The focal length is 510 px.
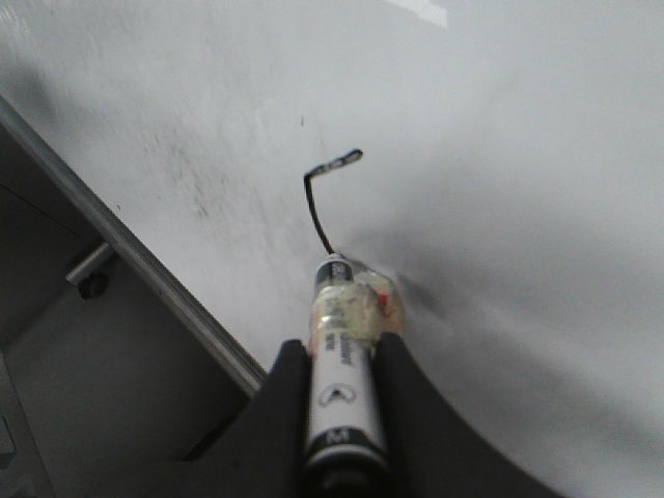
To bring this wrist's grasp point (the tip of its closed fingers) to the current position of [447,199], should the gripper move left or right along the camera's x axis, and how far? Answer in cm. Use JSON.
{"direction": "right", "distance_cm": 3.6}

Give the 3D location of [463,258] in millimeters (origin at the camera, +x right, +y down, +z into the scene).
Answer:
(43, 7, 171)

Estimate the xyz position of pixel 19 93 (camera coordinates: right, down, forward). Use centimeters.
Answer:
(-22.4, -10.2, 36.2)

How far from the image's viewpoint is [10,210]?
3.463 ft

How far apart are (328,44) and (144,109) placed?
127 millimetres

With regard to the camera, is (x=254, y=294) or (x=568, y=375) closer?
(x=568, y=375)

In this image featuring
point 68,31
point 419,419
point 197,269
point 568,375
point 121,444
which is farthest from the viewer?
point 121,444

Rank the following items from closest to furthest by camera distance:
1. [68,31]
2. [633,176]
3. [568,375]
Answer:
1. [633,176]
2. [568,375]
3. [68,31]

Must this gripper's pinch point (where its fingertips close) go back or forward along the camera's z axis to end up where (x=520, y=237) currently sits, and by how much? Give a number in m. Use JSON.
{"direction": "forward", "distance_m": 0.039}

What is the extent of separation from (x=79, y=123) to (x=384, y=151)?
22.5 cm

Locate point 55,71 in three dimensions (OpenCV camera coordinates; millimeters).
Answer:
(-174, -103, 317)

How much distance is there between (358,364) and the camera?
0.316 feet

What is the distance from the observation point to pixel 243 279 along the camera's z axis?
0.250 meters

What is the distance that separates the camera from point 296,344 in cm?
10.8

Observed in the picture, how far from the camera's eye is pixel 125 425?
121.6 centimetres

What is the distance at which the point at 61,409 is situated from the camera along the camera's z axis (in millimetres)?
1263

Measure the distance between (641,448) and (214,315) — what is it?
20.0 centimetres

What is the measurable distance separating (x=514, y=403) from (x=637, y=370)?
42 mm

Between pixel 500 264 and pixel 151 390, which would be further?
pixel 151 390

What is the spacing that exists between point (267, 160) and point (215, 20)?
6.2 cm

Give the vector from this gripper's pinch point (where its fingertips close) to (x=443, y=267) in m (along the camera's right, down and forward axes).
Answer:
(0.037, -0.022, 0.059)

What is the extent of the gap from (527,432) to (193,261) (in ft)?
0.593

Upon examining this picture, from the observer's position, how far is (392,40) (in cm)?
16.6

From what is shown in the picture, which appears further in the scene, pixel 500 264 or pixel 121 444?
pixel 121 444

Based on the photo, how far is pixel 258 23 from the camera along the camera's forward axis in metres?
0.199

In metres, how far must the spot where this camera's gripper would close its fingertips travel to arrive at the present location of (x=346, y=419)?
0.038

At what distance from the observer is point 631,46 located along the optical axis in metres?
0.126
